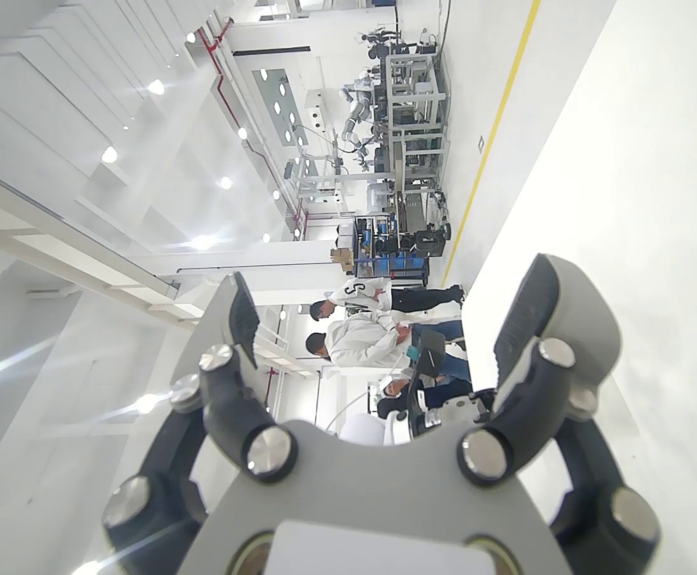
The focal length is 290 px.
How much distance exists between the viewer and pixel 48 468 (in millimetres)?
4517

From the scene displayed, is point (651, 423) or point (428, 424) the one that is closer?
point (651, 423)

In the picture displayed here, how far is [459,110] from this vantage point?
2825 millimetres

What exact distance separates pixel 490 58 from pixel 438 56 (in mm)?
2097

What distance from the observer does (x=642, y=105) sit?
201 millimetres

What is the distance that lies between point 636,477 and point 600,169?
0.980ft

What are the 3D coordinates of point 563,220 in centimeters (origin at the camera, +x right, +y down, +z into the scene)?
(28.1, -8.8, 32.8)

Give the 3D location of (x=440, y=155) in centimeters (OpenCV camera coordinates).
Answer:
(132.6, -191.7, 371.5)

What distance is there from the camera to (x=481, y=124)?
2.237 metres

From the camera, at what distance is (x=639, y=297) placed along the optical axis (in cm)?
22.9

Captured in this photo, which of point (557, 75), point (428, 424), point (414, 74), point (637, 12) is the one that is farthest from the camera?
point (414, 74)

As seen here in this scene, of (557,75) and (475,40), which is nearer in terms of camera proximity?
(557,75)

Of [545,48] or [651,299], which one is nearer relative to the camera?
[651,299]

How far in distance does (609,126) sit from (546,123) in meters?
1.551

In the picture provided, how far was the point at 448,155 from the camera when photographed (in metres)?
3.450

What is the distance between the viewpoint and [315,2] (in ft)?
16.323

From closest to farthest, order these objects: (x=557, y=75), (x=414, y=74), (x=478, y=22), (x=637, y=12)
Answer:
1. (x=637, y=12)
2. (x=557, y=75)
3. (x=478, y=22)
4. (x=414, y=74)

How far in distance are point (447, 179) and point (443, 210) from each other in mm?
438

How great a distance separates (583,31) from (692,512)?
169.5 centimetres

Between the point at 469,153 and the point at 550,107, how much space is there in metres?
1.395

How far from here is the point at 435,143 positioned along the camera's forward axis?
12.128ft

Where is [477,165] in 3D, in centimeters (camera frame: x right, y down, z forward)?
(122.9, -116.7, 242.0)

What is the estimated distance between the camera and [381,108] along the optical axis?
11.750 feet
